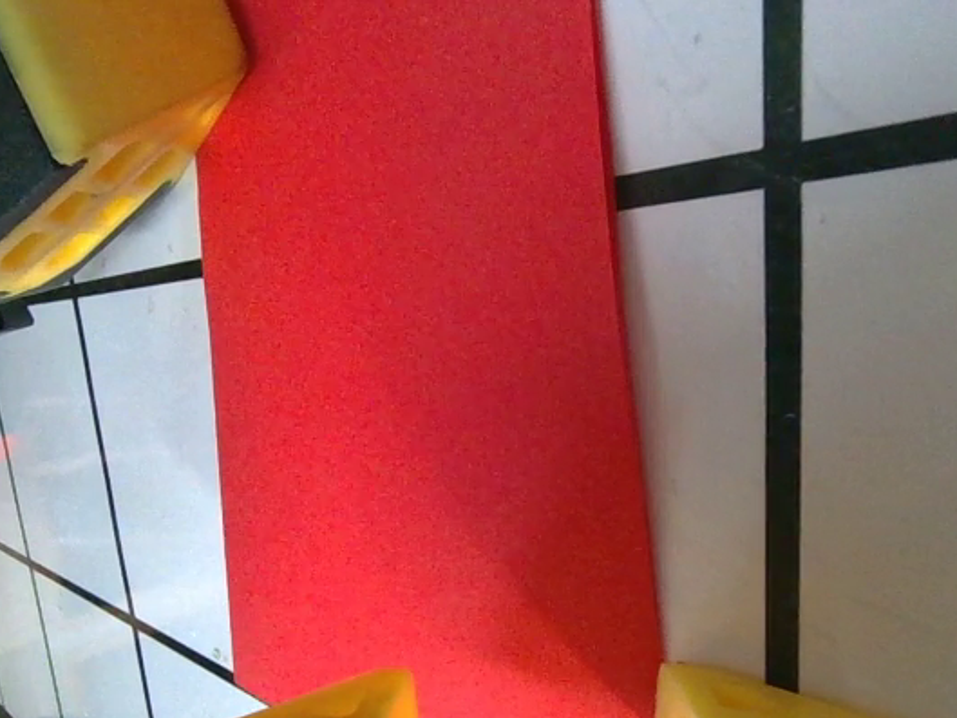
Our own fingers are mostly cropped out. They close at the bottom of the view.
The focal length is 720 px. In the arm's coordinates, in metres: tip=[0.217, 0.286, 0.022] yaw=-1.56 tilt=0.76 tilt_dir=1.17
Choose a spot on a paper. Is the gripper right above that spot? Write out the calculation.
Paper: pixel (411, 364)
Going straight down, the gripper lands at: (587, 671)
Offset right in the image ≈ -0.033 m
Offset up in the image ≈ 0.042 m
Image right, in the arm's axes = (cos(yaw), sin(yaw)) = (cos(-1.56), sin(-1.56)) = (0.011, -1.000)
Image up, in the arm's axes = (-sin(yaw), cos(yaw)) = (1.000, 0.011)
Move = offset right × image right + offset up × image up = -0.033 × (0.011, -1.000) + 0.042 × (1.000, 0.011) = (0.042, 0.033) m
New position = tip + move = (0.217, 0.286) + (0.042, 0.033) = (0.259, 0.319) m
Distance to move = √(0.042² + 0.033²) = 0.053 m
Lined up (within 0.02 m)? 0.053 ≥ 0.02, so no
